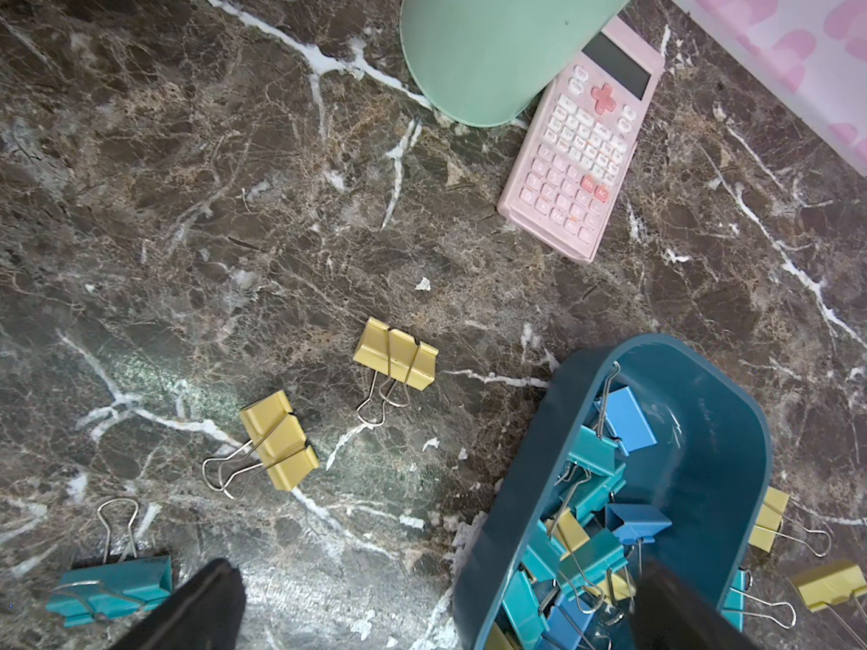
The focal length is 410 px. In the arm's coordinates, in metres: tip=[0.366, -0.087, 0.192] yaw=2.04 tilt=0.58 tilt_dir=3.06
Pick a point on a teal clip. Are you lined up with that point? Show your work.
Teal clip: pixel (522, 607)
Where the gripper would land: (345, 438)
Gap right in the image: about 0.119 m
Gap up in the image: about -0.113 m
Image right, in the arm's axes = (cos(yaw), sin(yaw)) = (cos(2.04), sin(2.04)) = (-0.452, 0.892)
Image up, in the arm's axes = (-sin(yaw), cos(yaw)) = (-0.892, -0.452)
Move = gap right * image right + gap up * image up = 0.119 * (-0.452, 0.892) + (-0.113) * (-0.892, -0.452) = (0.047, 0.157) m
Goal = tip + move = (0.366, -0.087) + (0.047, 0.157) = (0.413, 0.070) m
Distance to move = sqrt(0.047^2 + 0.157^2) = 0.164 m
Lined up (within 0.02 m)? 0.164 >= 0.02, so no
